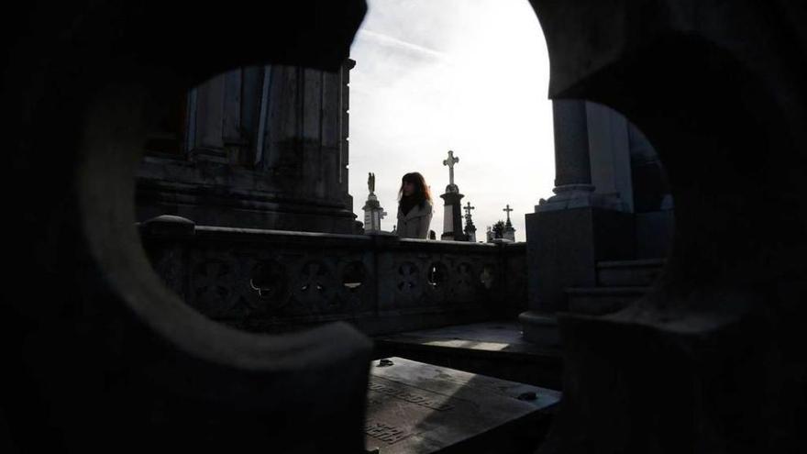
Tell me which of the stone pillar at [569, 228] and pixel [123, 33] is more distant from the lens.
The stone pillar at [569, 228]
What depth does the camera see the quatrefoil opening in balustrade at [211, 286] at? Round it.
11 feet
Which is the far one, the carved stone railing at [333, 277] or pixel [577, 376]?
The carved stone railing at [333, 277]
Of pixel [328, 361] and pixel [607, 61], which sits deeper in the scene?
Pixel [607, 61]
